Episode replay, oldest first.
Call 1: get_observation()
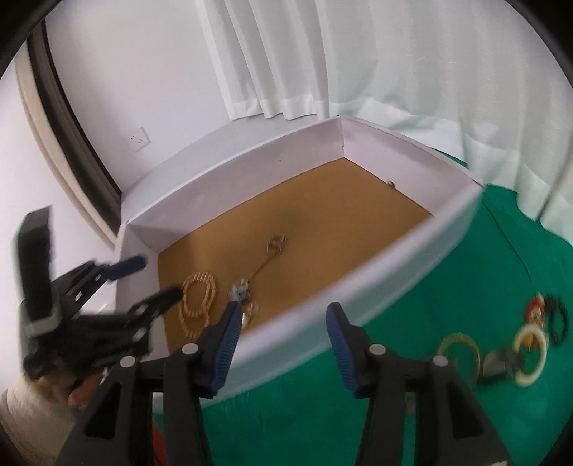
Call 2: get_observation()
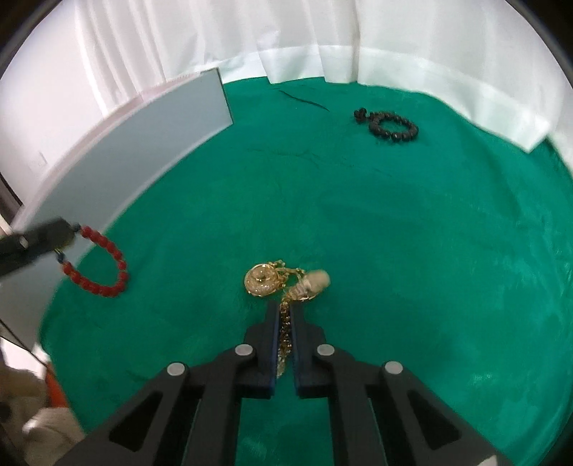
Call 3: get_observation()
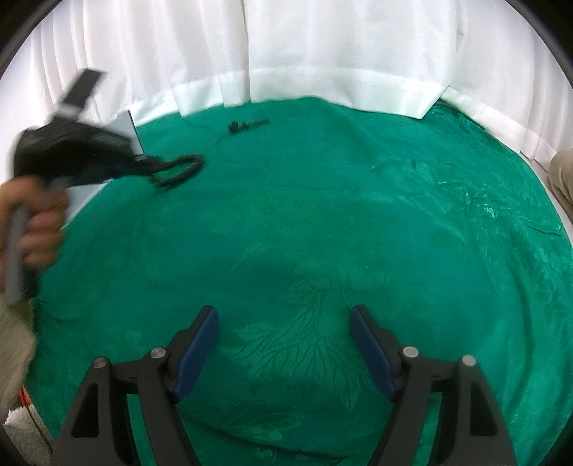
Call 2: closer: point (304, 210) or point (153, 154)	point (304, 210)
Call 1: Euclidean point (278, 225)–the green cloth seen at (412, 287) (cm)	20.4
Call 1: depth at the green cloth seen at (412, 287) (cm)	22.4
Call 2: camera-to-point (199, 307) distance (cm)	13.5
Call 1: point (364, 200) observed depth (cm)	32.7
